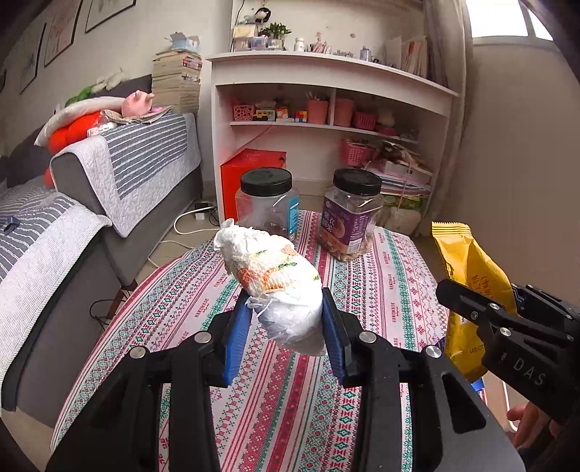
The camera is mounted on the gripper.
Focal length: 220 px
Can you estimate how far the surface at (340, 362) is from the surface at (115, 267)?
A: 1238mm B: 455mm C: 750mm
C
Where along the depth axis is the surface at (340, 362), counting from the camera?
A: 70mm B: 129mm
A
What's the camera depth reading for the surface at (150, 357)?
A: 65mm B: 37mm C: 205mm D: 116mm
A
What's the distance to the surface at (406, 73) from the camera position?
A: 263mm B: 542mm
B
